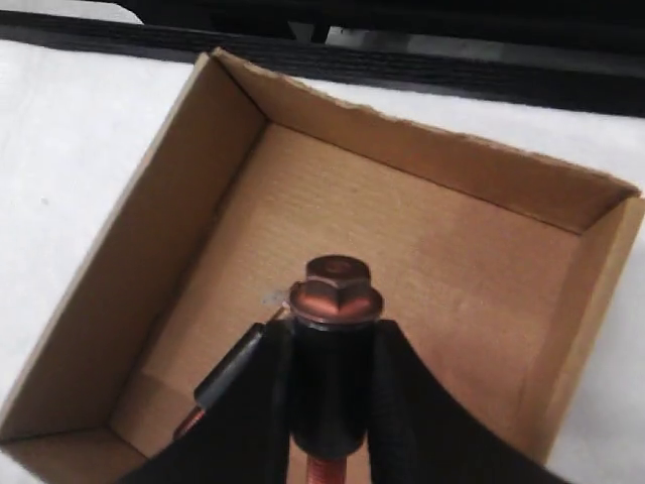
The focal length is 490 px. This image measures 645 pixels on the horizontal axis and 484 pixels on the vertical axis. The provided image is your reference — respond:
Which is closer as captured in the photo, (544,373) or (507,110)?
(544,373)

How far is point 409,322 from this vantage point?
18.0 cm

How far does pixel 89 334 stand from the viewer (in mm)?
167

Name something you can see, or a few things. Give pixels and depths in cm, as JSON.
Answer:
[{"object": "copper bolt", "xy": [335, 288], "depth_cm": 9.7}]

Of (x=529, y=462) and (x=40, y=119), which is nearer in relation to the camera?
(x=529, y=462)

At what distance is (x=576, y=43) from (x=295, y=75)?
0.118 metres

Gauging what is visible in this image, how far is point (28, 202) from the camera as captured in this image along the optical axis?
24.1cm

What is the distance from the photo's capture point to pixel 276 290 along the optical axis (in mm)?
196

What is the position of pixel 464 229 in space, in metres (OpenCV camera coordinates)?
(0.051, 0.003, 0.183)

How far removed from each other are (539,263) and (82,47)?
250 mm

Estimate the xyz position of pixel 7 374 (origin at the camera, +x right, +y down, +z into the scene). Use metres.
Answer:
(-0.141, 0.068, 0.218)

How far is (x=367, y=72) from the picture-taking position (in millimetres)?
213

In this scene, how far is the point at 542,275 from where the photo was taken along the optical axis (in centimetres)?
17.2

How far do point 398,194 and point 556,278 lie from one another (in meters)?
0.064

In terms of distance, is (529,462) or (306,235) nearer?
(529,462)

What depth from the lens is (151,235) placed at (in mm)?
176

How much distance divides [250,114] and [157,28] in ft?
0.306

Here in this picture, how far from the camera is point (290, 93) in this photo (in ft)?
0.570
